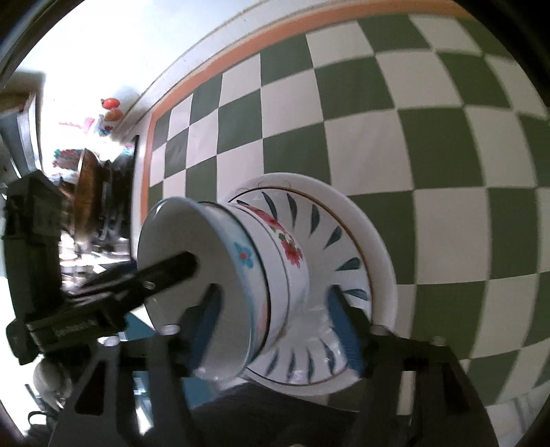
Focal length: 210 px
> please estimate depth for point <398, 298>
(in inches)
5.8
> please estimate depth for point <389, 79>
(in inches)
5.4
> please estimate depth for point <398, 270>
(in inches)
5.8
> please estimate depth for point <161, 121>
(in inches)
14.1
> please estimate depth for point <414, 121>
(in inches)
5.2
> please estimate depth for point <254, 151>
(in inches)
8.8
